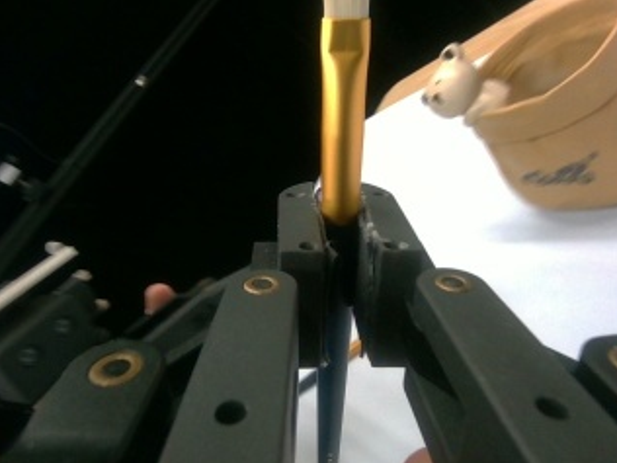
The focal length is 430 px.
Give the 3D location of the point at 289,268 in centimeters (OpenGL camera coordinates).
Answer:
(-0.4, -0.7, -8.4)

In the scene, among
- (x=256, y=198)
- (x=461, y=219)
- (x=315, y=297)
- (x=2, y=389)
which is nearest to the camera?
(x=315, y=297)

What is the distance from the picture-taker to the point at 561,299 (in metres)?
0.199

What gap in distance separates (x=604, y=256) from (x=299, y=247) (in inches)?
6.89

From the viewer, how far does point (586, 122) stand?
17.3 centimetres

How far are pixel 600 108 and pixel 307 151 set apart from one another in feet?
3.763

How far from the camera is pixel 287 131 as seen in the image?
127.2 centimetres

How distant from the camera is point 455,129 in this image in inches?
14.83

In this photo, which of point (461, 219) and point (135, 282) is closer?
point (461, 219)

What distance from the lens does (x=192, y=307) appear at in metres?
0.194

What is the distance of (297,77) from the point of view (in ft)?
4.243

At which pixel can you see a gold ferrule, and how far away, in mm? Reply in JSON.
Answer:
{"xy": [342, 116], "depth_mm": 95}

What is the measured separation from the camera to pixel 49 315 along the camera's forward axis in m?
0.186

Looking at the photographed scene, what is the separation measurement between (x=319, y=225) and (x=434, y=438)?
4.7 centimetres

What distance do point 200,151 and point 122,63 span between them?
0.949ft

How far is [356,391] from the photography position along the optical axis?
274mm

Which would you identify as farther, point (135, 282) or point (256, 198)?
point (256, 198)

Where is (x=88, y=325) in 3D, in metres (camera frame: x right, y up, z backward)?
(-0.106, -0.045, -0.202)
